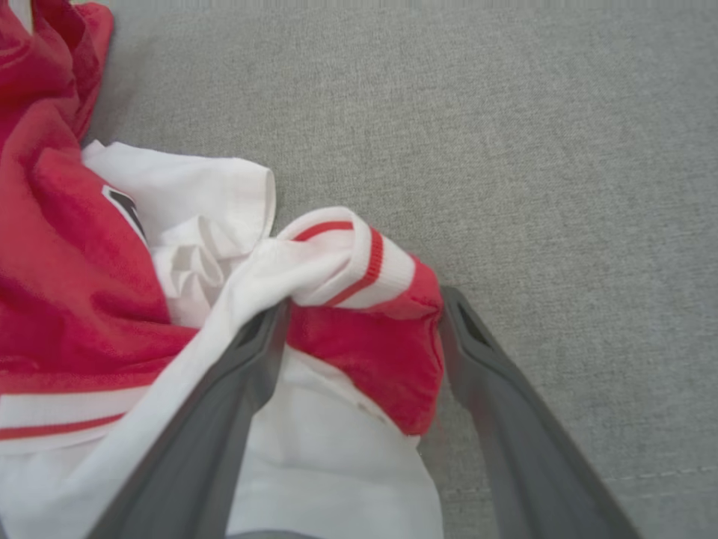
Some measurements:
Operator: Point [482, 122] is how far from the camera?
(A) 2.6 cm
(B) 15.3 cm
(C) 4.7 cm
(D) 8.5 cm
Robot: B
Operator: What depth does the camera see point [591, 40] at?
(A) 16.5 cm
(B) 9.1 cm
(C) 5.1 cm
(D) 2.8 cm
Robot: A
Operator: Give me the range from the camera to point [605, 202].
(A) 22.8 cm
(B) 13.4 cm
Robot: B
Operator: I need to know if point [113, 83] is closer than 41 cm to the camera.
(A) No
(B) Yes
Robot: B
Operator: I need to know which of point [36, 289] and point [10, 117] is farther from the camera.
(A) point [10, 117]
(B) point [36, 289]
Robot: A
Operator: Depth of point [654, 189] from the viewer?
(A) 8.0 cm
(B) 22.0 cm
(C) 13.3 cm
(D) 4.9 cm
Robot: C
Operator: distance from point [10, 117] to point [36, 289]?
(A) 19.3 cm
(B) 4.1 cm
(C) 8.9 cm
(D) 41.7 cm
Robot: C
